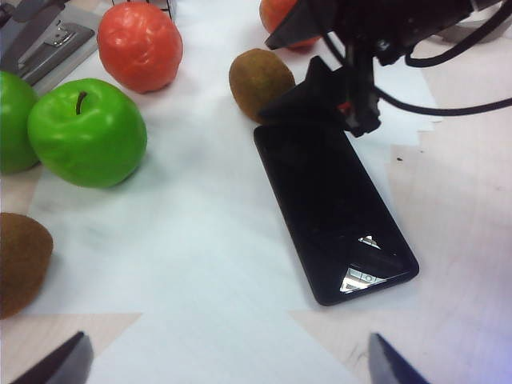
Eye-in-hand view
Checking alignment with the fruit near x=88, y=136: does the arm go left or right?
Options: left | right
left
Say whether the kiwi near x=26, y=240 is less than 80 millimeters from the pincer tips.
Options: Yes | No
No
how far in front of the tool tip is the fruit near x=88, y=136, along the approach
Options: 172 millimeters | 107 millimeters
172 millimeters
